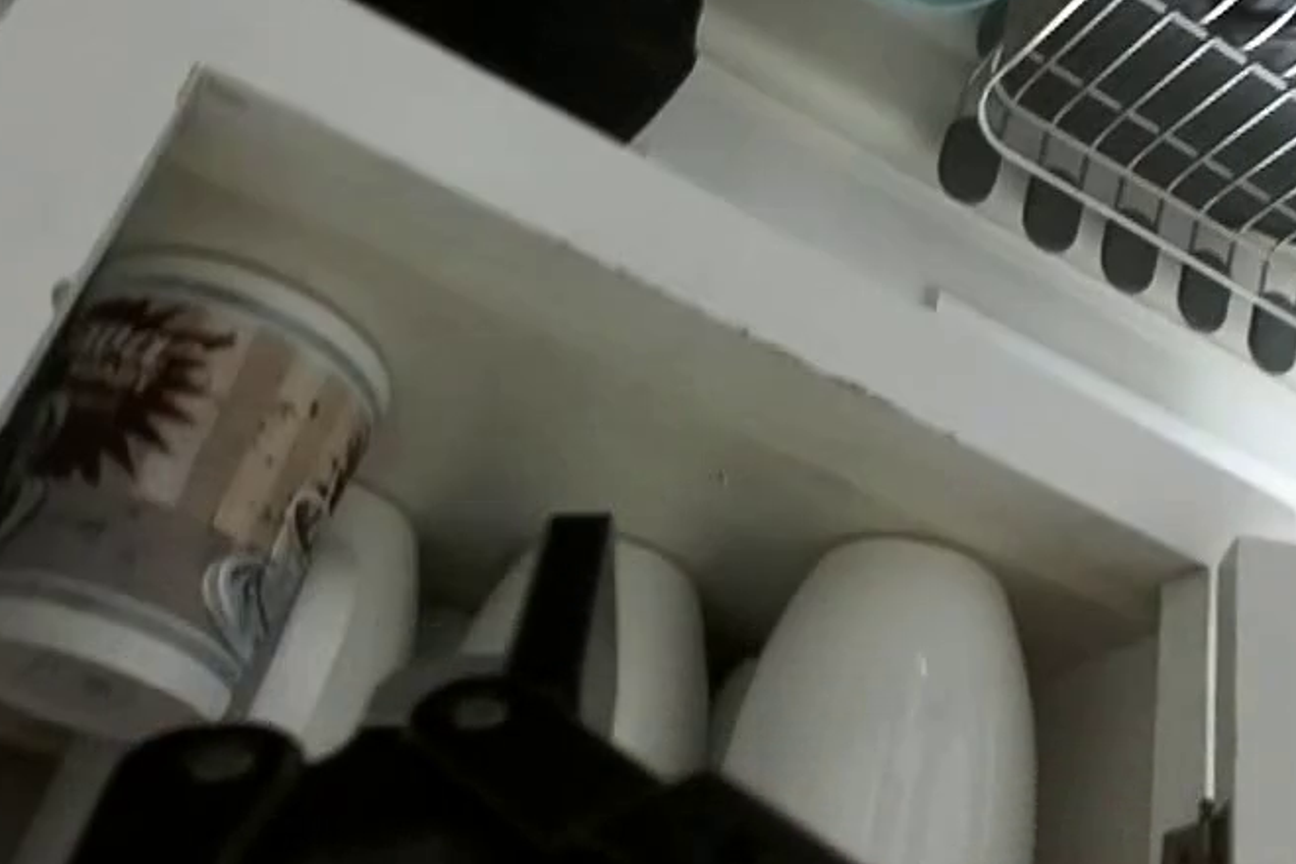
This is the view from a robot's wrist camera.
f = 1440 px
<question>will need to grip the patterned mug, how wide is it
Measure in cm. Roughly is fine. Number only.</question>
<answer>8</answer>
<question>Please, the length of the patterned mug? Measure in cm. Roughly is fine. Number only.</question>
<answer>13</answer>
<question>Measure the straight-line distance from the bottom shelf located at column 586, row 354 to the patterned mug located at column 173, row 468. Measure in cm. Roughly is fine. Number only.</question>
<answer>11</answer>
